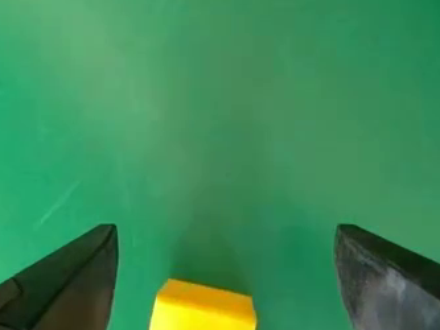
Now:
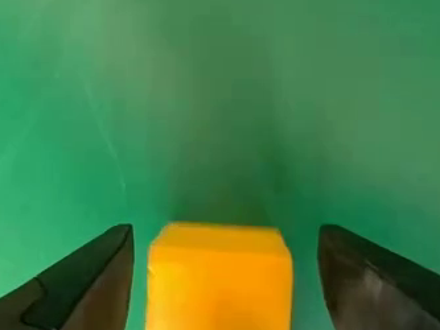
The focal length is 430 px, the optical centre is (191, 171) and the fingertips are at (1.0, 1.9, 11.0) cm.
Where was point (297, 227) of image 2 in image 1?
[267, 294]
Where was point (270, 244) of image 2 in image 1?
[242, 305]
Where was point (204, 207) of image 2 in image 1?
[198, 274]
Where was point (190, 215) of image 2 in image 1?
[187, 276]
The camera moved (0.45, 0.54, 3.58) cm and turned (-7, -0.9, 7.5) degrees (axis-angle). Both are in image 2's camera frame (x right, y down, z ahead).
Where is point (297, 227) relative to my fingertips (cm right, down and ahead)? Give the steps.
In image 1: (267, 294)
Lens distortion: small
Without the rotation = (267, 294) rotated by (7, 0.9, -7.5) degrees = (284, 228)
Shift in x = 284 - 297 = -13 px
Pixels from centre = 284 - 191 = 93 px
Depth = (focal length * move right - pixels from centre * move ahead) / shift = (430 * 0.45 - 93 * 3.58) / (-13) = (193.5 - 332.94) / (-13) = -139.44 / (-13) = 10.7 cm
Right of the camera = (x - centre x) * depth / focal length = (297 - 191) * 10.7 / 430 = 2.6 cm
Down from the camera = (y - centre y) * depth / focal length = (227 - 171) * 10.7 / 430 = 1.4 cm
Offset = (right, down, depth) - fingertips = (2.6, 1.4, 10.7) - (1.0, 1.9, 11.0) = (1.6, -0.5, -0.3) cm
Between the fingers? yes
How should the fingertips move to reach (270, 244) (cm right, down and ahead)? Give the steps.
In image 1: (242, 305)
Lens distortion: small
Without the rotation = (242, 305) rotated by (7, 0.9, -7.5) degrees = (261, 242)
Shift in x = 261 - 270 = -9 px, too small to triangulate
Estimated depth ~ 9.1 cm
Right of the camera = (x - centre x) * depth / focal length = (270 - 191) * 9.1 / 430 = 1.7 cm
Down from the camera = (y - centre y) * depth / focal length = (244 - 171) * 9.1 / 430 = 1.5 cm
Offset = (right, down, depth) - fingertips = (1.7, 1.5, 9.1) - (1.0, 1.9, 11.0) = (0.7, -0.4, -1.9) cm
Between the fingers? yes
